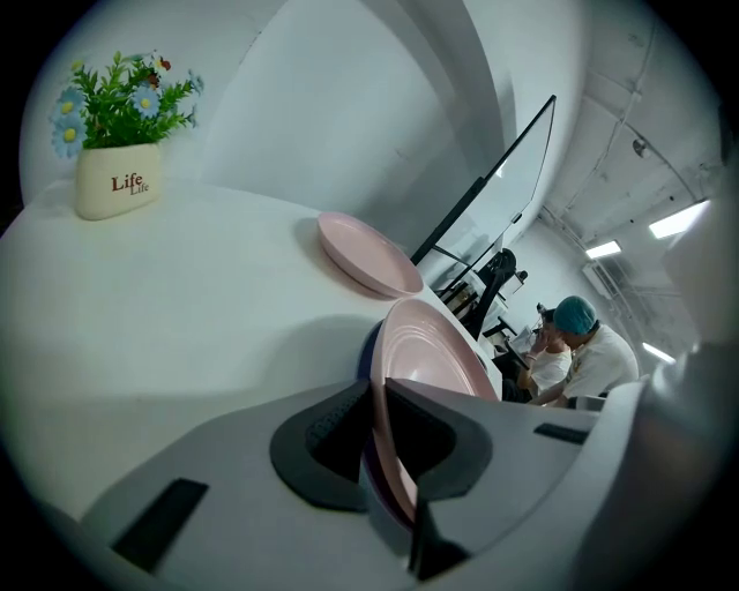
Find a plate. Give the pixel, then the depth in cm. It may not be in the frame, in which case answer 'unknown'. 431,353, 16.8cm
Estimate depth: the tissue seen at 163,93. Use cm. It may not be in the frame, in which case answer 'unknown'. unknown
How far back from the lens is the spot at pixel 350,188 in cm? 60.4cm
